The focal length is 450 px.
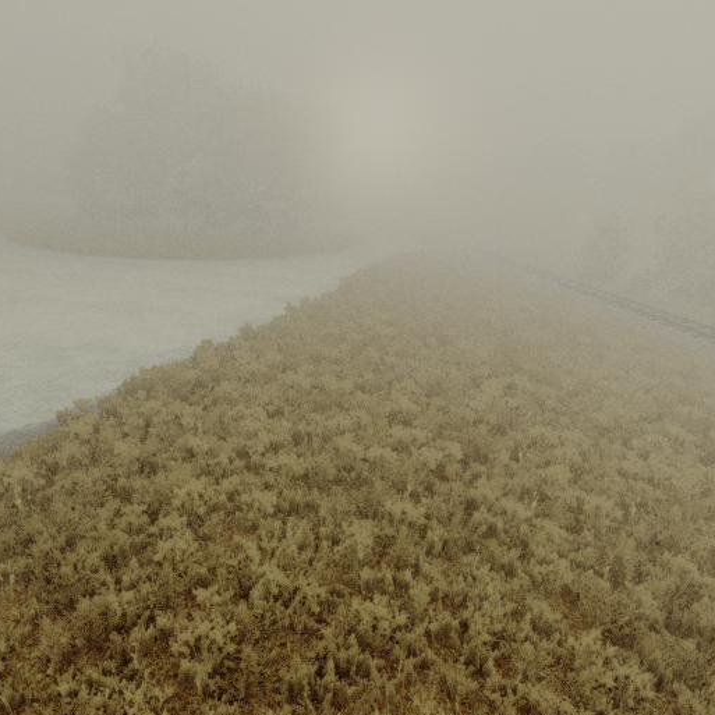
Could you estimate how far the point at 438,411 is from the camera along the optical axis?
10820mm

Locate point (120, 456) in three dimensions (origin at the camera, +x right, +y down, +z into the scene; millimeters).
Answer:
(-3993, 1632, 7567)

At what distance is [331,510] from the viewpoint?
7.81 metres

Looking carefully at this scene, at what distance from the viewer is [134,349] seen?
14591 millimetres

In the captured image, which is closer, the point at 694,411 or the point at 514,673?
the point at 514,673

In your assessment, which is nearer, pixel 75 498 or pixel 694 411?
pixel 75 498

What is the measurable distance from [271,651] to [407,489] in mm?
3673

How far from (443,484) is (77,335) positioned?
14011mm

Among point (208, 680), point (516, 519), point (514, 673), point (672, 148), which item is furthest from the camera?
point (672, 148)

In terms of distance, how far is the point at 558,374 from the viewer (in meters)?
14.5

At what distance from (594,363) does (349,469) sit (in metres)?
11.5

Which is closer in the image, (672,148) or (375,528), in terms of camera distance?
(375,528)

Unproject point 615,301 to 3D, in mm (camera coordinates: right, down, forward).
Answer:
(15410, -3448, 26868)

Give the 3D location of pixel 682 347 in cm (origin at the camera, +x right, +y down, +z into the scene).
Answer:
(1375, -50, 1925)

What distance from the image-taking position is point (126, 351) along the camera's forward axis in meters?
14.3

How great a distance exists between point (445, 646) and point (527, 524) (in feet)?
9.82

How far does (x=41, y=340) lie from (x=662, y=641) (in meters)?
17.2

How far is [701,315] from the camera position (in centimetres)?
2847

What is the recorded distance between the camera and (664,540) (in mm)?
7364

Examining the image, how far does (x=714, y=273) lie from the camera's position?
26344 millimetres

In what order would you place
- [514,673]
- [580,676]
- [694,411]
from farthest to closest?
[694,411]
[514,673]
[580,676]
